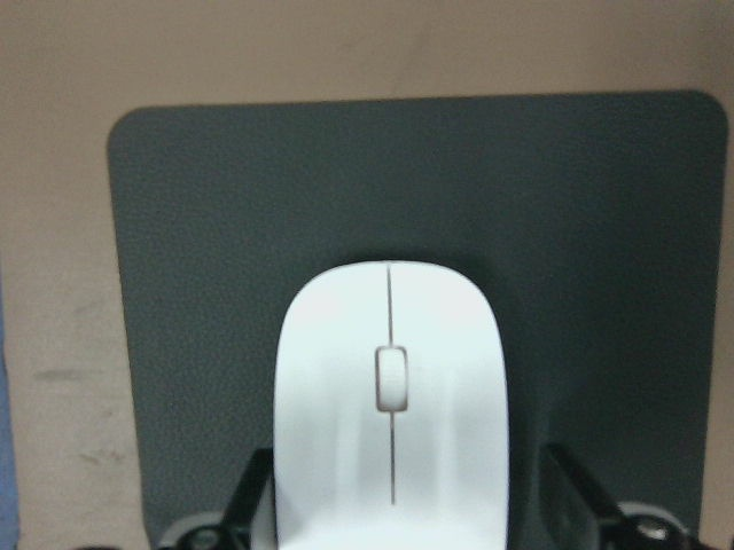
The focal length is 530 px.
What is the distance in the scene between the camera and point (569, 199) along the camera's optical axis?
144 mm

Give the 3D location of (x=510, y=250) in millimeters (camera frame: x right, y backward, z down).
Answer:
(39, -145, -7)

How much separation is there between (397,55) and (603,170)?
63mm

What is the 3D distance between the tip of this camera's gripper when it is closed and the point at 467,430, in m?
0.04

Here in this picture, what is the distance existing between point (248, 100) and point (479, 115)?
6.1 cm

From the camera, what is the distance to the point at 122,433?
0.15 m

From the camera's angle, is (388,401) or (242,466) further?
(242,466)

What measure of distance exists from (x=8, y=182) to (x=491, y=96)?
13.0 cm

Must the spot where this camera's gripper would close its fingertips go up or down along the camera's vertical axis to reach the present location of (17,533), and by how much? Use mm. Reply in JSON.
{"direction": "down", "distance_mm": 19}

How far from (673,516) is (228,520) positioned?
12.8cm

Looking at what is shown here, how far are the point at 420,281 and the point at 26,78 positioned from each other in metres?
0.12

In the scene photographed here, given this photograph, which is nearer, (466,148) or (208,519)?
(208,519)

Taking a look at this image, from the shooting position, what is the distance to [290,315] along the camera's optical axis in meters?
0.13

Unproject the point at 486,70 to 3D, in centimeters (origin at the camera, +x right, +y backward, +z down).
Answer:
(3.1, -13.9, -5.3)

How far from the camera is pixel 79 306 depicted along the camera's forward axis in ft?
0.48

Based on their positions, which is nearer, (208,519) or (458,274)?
(208,519)

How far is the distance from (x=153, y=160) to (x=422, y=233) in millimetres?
74

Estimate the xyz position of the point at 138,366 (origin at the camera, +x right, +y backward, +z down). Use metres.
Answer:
(-0.064, -0.149, 0.025)

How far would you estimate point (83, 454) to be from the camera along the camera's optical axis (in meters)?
0.15

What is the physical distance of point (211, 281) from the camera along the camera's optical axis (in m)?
0.15

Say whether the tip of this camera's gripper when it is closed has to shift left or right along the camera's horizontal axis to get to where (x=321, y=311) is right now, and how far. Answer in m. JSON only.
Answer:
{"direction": "left", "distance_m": 0.023}

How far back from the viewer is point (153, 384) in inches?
5.89

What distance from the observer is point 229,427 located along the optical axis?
5.97 inches

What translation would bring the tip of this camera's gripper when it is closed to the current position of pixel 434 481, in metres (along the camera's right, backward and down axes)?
(0.004, 0.029, -0.007)

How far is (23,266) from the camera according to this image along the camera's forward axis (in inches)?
5.72
